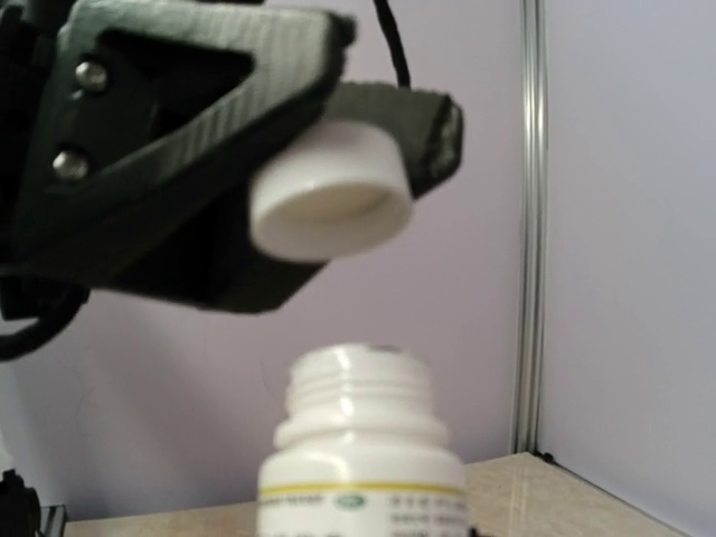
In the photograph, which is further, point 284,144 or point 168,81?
point 168,81

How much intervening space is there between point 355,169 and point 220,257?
0.072m

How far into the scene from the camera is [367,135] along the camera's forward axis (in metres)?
0.096

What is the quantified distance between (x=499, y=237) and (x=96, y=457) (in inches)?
27.15

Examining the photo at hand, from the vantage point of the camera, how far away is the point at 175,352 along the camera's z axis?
734 mm

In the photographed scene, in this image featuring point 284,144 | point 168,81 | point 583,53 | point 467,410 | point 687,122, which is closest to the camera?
point 284,144

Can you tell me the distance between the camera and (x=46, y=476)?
68.1 centimetres

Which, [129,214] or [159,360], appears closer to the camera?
[129,214]

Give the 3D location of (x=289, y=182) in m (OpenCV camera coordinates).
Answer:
(-0.010, -0.014, 0.091)

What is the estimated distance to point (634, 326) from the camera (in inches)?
29.21

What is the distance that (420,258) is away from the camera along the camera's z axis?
0.862m

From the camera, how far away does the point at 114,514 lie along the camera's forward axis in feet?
2.345

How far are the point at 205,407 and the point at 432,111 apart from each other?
71.2cm

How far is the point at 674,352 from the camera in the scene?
2.227 ft

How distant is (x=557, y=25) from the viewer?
862 millimetres

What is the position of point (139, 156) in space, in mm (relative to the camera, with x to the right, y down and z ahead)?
(-39, -21, 101)

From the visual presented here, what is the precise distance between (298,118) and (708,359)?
71.3 cm

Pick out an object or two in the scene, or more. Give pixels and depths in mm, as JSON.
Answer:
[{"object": "bottle", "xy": [360, 448], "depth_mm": 78}]
